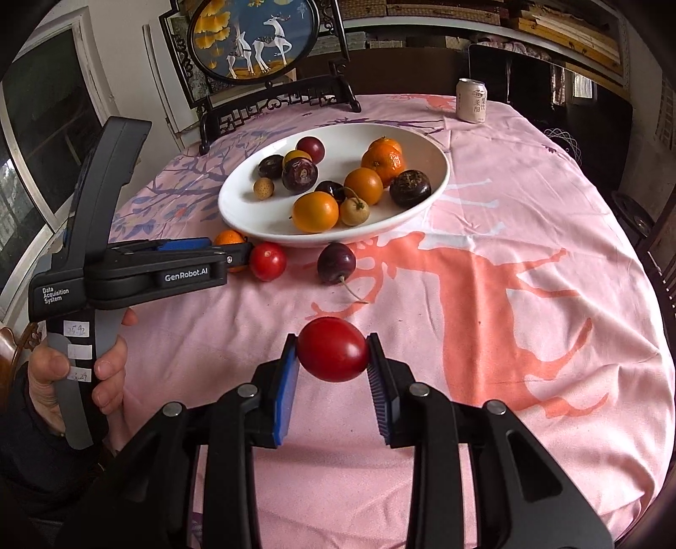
the red tomato @ (333, 356) distance from lens: 10.3 centimetres
the white plate @ (435, 186) depth from viewpoint: 21.3 centimetres
camera depth of the surface at (478, 258): 18.9 centimetres
depth at the counter @ (528, 237): 19.1 centimetres
proximity winner the surface at (471, 324) vs the surface at (477, 239): the surface at (471, 324)
larger camera distance the can @ (471, 100) or the surface at (235, 90): the surface at (235, 90)
the surface at (378, 213) camera depth: 23.5 centimetres
depth at the surface at (529, 392): 11.5 centimetres
